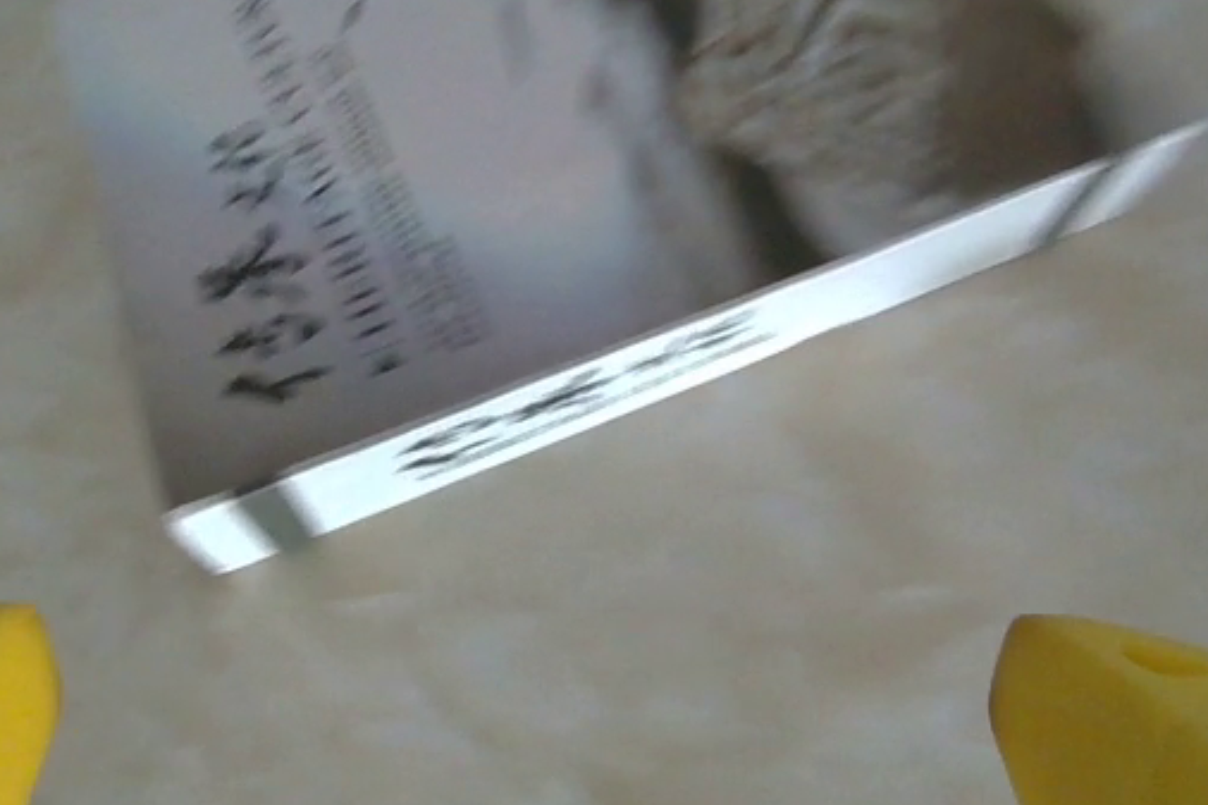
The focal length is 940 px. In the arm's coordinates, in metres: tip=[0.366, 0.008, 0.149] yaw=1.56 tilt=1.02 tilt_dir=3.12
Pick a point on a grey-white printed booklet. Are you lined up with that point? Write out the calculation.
Grey-white printed booklet: pixel (557, 189)
Spot straight below the gripper: (505, 793)
Gap right in the image ≈ 0.011 m
Gap up in the image ≈ 0.132 m
Image right, in the arm's axes = (cos(yaw), sin(yaw)) = (cos(1.56), sin(1.56)) = (0.011, 1.000)
Image up, in the arm's axes = (-sin(yaw), cos(yaw)) = (-1.000, 0.011)
Move = gap right × image right + gap up × image up = 0.011 × (0.011, 1.000) + 0.132 × (-1.000, 0.011) = (-0.132, 0.012) m
Target = tip + move = (0.366, 0.008) + (-0.132, 0.012) = (0.234, 0.020) m
Distance to move = √((-0.132)² + 0.012²) = 0.133 m
Lined up (within 0.02 m)? 0.133 ≥ 0.02, so no
